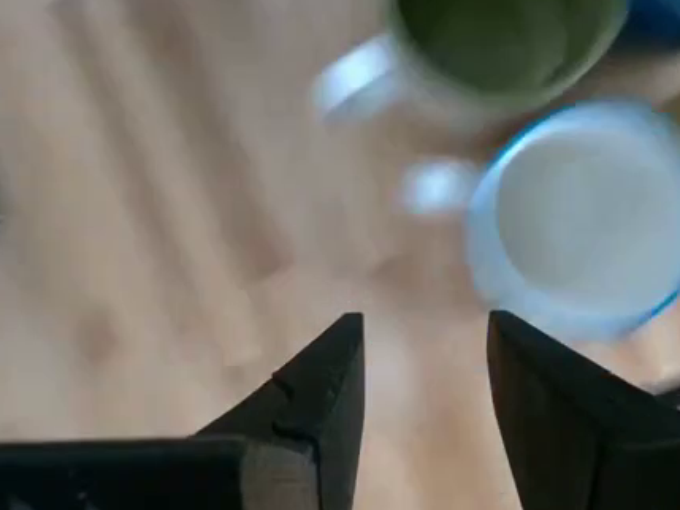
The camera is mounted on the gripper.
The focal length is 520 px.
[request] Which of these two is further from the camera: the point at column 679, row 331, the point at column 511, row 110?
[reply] the point at column 679, row 331
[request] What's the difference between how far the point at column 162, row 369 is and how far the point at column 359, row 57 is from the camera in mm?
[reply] 164 millimetres
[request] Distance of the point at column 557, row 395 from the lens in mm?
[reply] 71 millimetres
